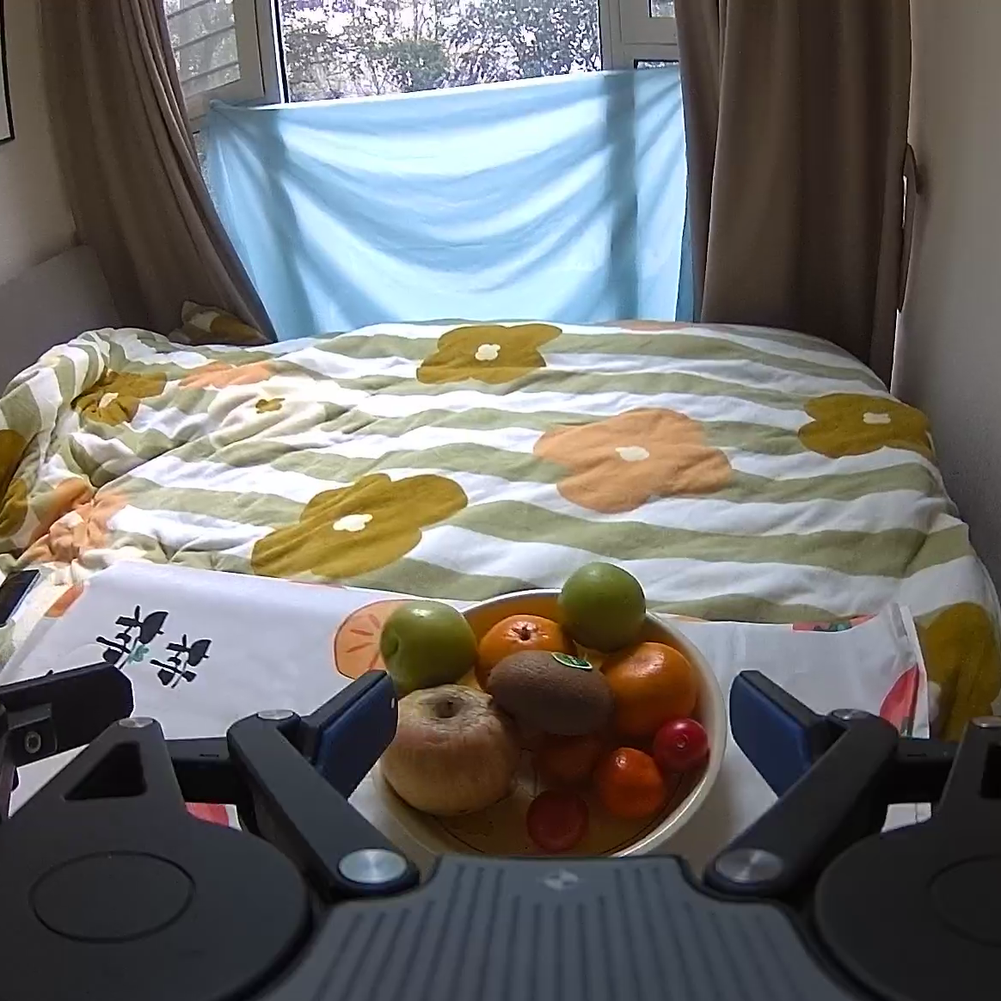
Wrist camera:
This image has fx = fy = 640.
1. Is the kiwi at (550, 693) too wide for the jaws at an opening of 10 cm?
No.
2. Looking through the camera, how would the kiwi at (550, 693) have to move, left/right, up/down and forward/back, to end up at the red cherry tomato at (681, 745)? Roughly is fine.
7 cm right / 3 cm down / 0 cm forward.
3. To bring the white fruit-print cloth at (241, 637) to the small mandarin at (629, 781), should the robot move it toward the left or the right side of the image?
Right.
